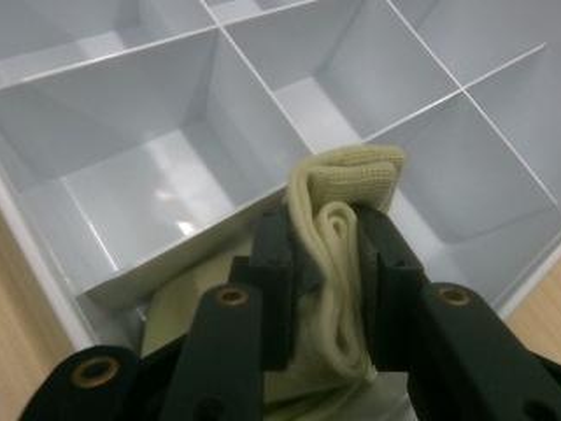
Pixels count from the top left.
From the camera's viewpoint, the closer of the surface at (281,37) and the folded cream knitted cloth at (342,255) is the folded cream knitted cloth at (342,255).
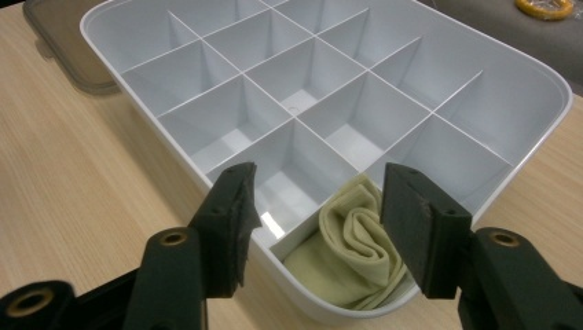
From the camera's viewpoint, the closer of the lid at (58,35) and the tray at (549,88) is the tray.
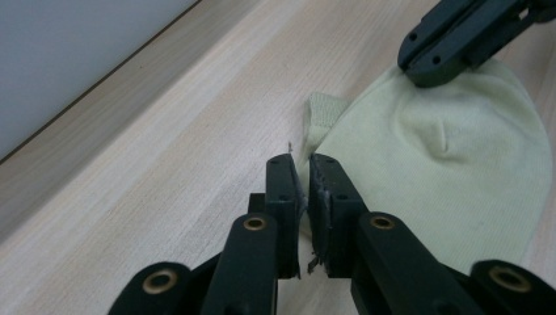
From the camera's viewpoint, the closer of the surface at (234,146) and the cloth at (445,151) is the cloth at (445,151).
